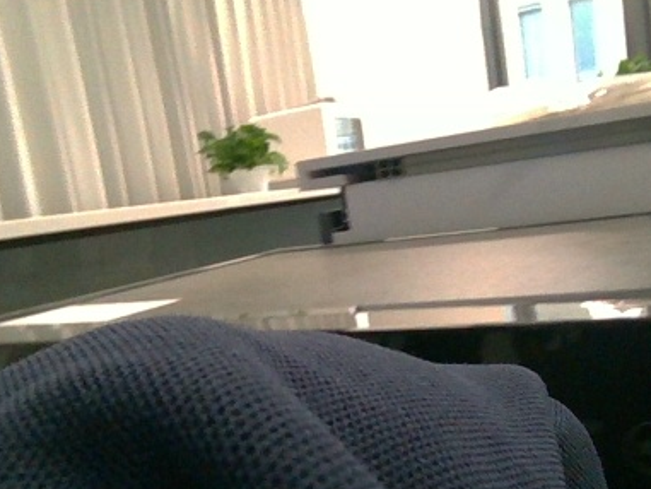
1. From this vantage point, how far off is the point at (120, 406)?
About 6.2 cm from the camera.
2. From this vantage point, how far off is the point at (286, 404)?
It's roughly 6.2 cm from the lens.
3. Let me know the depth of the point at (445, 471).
Maybe 6.3 cm.
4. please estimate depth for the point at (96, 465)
Roughly 6.1 cm from the viewpoint.
